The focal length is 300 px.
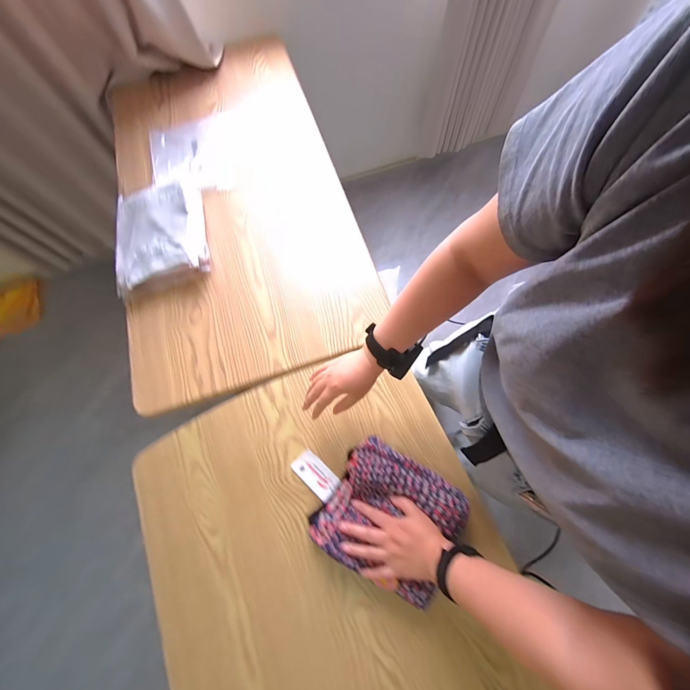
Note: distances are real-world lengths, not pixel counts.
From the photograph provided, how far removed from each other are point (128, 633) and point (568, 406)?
6.035ft

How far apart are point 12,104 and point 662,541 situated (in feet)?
5.386

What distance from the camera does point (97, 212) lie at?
1281mm

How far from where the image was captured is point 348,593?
1.649 ft

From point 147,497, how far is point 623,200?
771 mm

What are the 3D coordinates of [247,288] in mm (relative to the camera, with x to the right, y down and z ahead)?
(-234, -136, 713)

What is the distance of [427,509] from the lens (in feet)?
1.561

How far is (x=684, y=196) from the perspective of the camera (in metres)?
0.134

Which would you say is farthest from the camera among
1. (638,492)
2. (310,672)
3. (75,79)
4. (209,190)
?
(75,79)

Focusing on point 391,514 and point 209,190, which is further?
point 209,190

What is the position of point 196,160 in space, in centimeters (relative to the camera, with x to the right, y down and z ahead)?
(-41.8, -51.7, 83.6)

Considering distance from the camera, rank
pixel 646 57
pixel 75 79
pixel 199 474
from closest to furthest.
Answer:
1. pixel 646 57
2. pixel 199 474
3. pixel 75 79

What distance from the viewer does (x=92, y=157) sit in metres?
1.111

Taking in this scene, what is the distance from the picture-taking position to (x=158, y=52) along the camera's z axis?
918 mm

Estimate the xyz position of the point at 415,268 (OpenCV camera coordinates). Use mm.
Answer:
(365, -396, 1536)

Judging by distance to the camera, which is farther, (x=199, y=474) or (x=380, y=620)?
(x=199, y=474)

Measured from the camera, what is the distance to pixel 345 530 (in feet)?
1.588

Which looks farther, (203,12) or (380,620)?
(203,12)

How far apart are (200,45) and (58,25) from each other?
35.7 cm

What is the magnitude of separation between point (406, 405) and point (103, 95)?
1396mm

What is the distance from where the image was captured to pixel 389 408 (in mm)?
601

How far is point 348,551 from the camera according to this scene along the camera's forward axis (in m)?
0.478

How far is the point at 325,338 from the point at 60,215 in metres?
1.388
